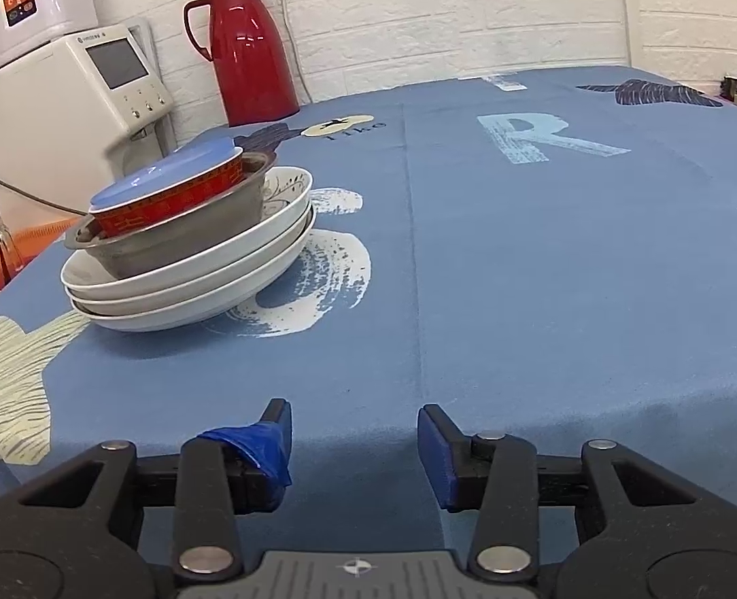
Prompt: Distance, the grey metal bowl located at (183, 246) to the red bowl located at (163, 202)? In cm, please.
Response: 2.9 cm

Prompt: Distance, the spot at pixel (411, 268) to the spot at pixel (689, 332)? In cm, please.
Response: 16.3 cm

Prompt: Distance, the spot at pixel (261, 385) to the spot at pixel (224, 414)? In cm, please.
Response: 2.4 cm

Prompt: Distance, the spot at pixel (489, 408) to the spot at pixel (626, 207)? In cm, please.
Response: 21.2 cm

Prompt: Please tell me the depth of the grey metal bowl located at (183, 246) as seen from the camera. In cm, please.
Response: Roughly 26.2 cm.

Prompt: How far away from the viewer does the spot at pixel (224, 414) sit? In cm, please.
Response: Approximately 22.1 cm.

